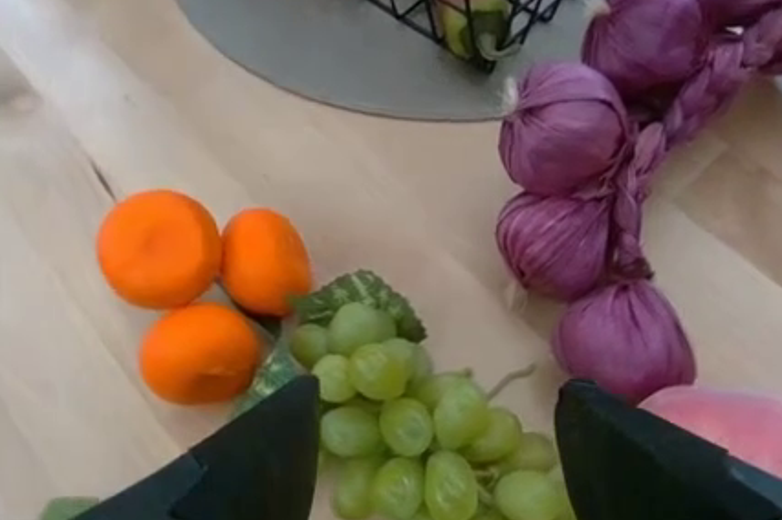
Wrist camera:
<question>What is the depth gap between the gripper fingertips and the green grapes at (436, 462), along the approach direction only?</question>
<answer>About 64 millimetres.</answer>
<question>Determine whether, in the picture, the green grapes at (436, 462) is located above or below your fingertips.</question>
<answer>Below.</answer>
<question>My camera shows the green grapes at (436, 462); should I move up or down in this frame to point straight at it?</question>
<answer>Down.</answer>
